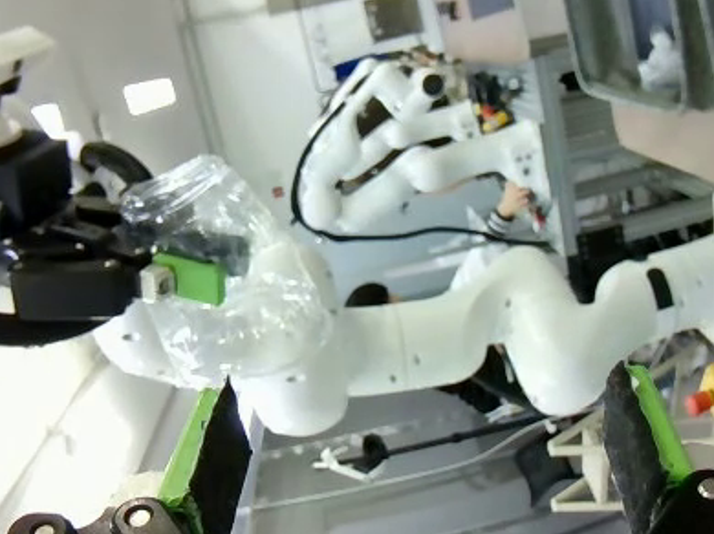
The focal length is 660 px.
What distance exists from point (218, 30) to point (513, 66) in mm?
4401

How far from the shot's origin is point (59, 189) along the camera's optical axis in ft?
1.179

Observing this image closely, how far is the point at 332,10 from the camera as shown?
559.6cm

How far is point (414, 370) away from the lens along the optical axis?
797 mm

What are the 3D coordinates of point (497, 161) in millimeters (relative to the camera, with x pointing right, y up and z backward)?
(424, 317, -1991)

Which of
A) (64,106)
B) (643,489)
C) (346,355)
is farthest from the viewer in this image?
(64,106)

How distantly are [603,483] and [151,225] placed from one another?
2.354 metres

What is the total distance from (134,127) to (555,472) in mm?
3261

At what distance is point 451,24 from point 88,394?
2189 mm

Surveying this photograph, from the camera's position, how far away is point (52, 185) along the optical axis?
35.3cm

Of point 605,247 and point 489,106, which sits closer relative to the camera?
point 605,247

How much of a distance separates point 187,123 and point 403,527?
3471mm

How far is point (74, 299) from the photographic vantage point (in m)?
0.309

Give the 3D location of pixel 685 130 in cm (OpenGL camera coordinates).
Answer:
(38.7, 15.7, -71.6)

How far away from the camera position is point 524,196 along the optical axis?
2086mm

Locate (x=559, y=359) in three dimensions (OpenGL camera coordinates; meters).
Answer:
(0.235, -0.110, -0.760)

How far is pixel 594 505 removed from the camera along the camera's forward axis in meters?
2.370

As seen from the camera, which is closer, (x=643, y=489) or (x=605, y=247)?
(x=643, y=489)

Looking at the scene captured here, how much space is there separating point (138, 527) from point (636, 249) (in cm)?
218.6

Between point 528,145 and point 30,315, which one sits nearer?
point 30,315

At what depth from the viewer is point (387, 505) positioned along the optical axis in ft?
12.656

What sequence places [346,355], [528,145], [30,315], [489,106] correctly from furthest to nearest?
1. [489,106]
2. [528,145]
3. [346,355]
4. [30,315]

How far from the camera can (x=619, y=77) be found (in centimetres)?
79.7
